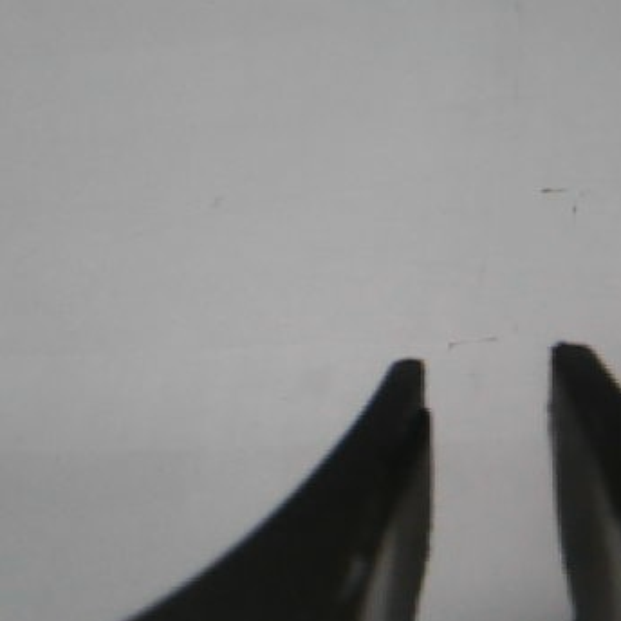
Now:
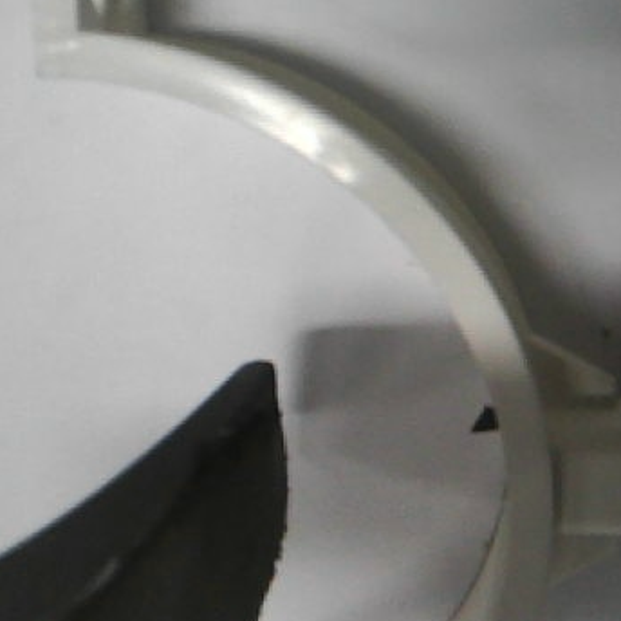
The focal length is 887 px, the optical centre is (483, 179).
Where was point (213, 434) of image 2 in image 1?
on the gripper
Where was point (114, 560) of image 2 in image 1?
on the gripper
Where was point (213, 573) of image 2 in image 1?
on the gripper
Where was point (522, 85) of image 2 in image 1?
out of view
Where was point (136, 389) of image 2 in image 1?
out of view
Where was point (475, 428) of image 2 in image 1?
out of view
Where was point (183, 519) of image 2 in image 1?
on the gripper
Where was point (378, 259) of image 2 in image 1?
out of view
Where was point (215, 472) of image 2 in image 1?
on the gripper
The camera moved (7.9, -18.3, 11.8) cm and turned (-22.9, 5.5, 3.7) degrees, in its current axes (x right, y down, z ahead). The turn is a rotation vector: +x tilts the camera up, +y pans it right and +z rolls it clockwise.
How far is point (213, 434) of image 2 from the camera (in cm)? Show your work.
Same point in image 1: it moves with the camera, so can't triangulate
Estimated depth ≈ 9.2 cm
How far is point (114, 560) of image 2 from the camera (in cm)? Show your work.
Same point in image 1: it moves with the camera, so can't triangulate
Estimated depth ≈ 7.1 cm
